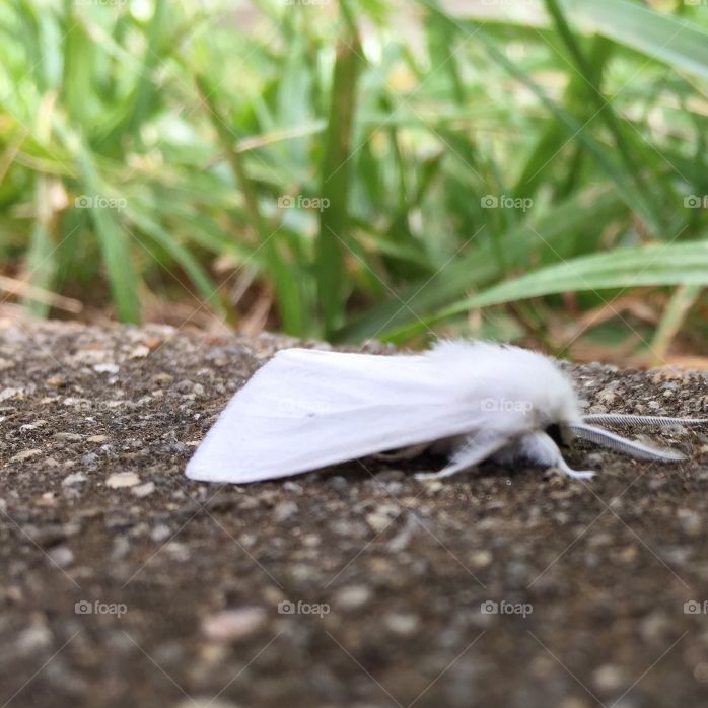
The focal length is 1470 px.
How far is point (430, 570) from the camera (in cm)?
7.4
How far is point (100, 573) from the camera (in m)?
0.07
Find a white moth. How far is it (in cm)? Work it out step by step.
Location: (408, 411)
Edge pixels: (217, 419), (700, 419)
Size in pixels = 700 - 217 = 483 px
True size ≈ 2.8 cm
Depth = focal length * true size / size in pixels = 1470 * 2.8 / 483 = 8.5 cm
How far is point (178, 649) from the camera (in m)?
0.07
